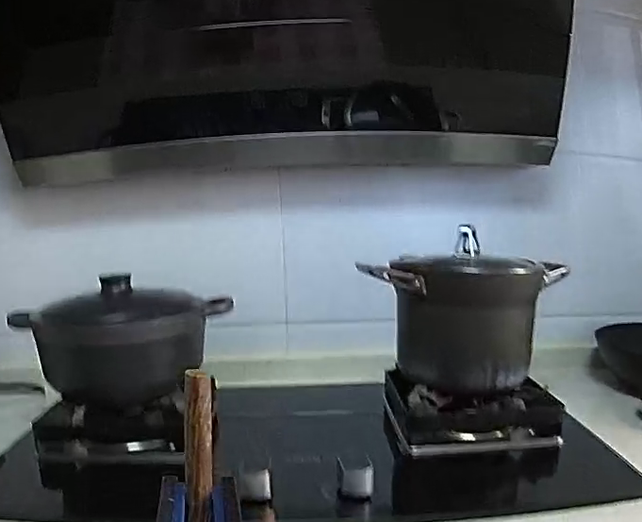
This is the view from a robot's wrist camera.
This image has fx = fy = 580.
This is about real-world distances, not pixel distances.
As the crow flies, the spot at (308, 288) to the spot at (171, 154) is 33 centimeters.
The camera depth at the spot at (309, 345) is 104 centimeters.
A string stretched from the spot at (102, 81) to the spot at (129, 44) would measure 7 centimeters.
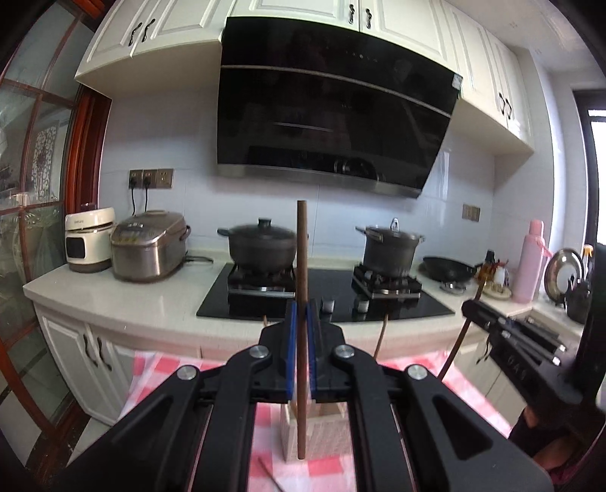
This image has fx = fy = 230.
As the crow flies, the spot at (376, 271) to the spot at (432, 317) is 26 centimeters.
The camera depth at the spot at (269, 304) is 65 centimeters.
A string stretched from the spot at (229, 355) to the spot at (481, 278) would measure 120 centimeters.
